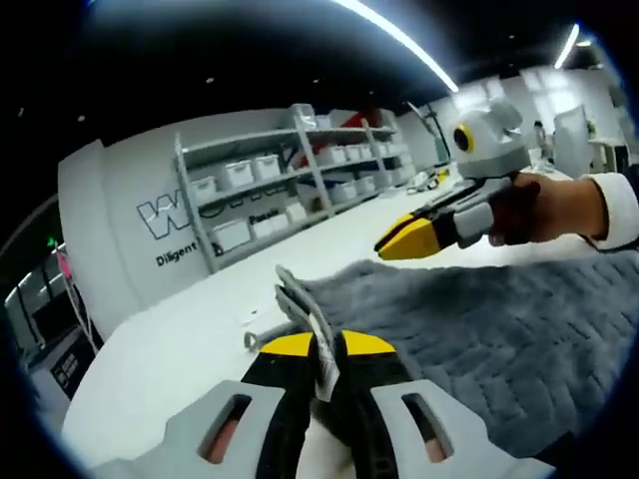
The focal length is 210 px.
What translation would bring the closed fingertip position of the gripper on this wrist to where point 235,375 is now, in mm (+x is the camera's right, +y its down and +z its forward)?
(-90, 93, 50)

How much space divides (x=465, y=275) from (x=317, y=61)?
3535 mm

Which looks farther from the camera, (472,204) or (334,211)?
(334,211)

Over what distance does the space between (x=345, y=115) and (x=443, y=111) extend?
9.249 feet

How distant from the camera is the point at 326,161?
2.925m

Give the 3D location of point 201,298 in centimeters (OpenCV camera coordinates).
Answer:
(-34.1, 16.7, 50.4)

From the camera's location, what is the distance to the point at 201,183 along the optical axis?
71.72 inches

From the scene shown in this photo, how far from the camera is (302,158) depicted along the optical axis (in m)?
2.993

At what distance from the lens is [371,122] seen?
418.6 centimetres

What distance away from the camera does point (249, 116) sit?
106.42 inches

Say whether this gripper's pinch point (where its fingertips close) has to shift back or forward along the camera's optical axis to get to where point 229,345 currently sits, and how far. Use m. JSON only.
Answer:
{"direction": "forward", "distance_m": 0.113}

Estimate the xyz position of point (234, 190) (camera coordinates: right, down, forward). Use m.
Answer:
(-0.868, -0.475, 1.897)

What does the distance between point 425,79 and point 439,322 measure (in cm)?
544.4

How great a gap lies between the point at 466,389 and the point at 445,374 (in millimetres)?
17

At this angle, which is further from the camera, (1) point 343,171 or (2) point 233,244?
(1) point 343,171

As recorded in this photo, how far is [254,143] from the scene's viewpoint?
224.5cm

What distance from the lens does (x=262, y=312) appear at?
31.2 cm

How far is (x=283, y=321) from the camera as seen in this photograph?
0.867ft

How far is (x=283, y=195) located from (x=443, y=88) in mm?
5058

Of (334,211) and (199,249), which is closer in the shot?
(199,249)

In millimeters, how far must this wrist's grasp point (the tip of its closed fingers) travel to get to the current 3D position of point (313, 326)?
9

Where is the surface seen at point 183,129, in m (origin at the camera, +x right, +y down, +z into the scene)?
(-1.863, -1.458, 2.077)

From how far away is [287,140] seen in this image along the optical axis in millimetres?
2608

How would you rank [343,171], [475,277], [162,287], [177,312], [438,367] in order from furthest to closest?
1. [343,171]
2. [162,287]
3. [177,312]
4. [475,277]
5. [438,367]

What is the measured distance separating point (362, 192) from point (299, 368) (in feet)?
11.365

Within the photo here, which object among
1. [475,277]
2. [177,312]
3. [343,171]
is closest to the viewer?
[475,277]

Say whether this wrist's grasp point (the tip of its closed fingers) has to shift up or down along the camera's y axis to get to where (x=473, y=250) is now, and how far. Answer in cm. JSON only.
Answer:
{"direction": "up", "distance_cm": 3.3}
